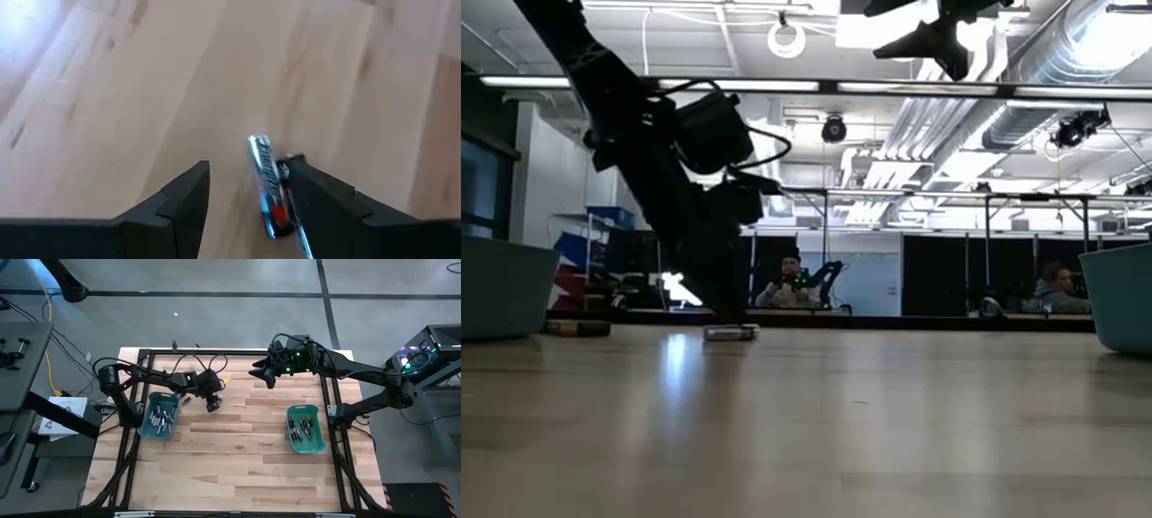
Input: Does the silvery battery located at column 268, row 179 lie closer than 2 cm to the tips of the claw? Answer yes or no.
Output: yes
